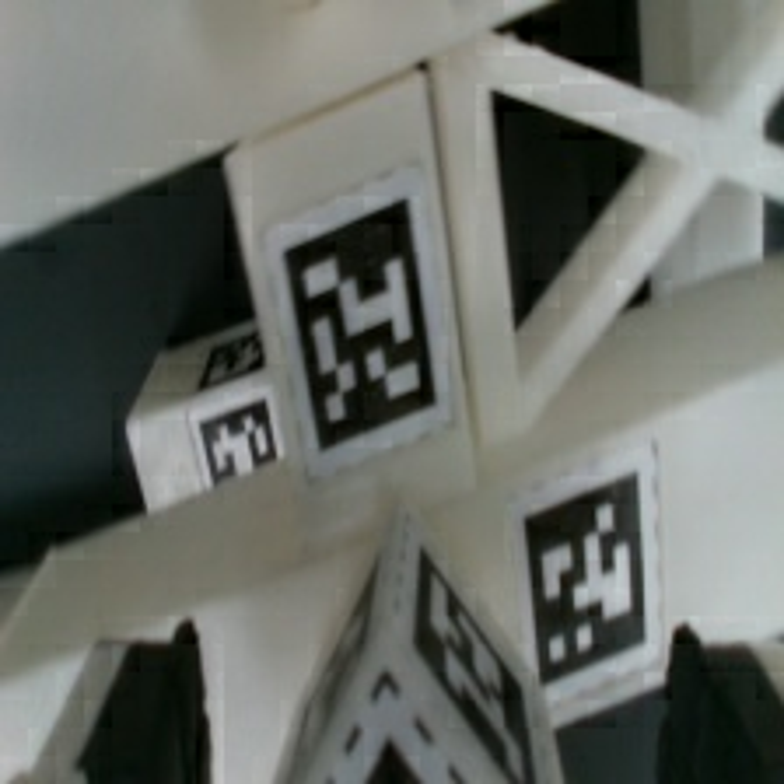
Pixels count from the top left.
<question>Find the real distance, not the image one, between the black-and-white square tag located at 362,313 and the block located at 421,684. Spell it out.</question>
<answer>Thirty-seven millimetres</answer>
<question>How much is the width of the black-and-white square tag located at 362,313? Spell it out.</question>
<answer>Twenty-five millimetres</answer>
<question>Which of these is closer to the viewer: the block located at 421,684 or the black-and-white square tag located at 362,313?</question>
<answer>The block</answer>
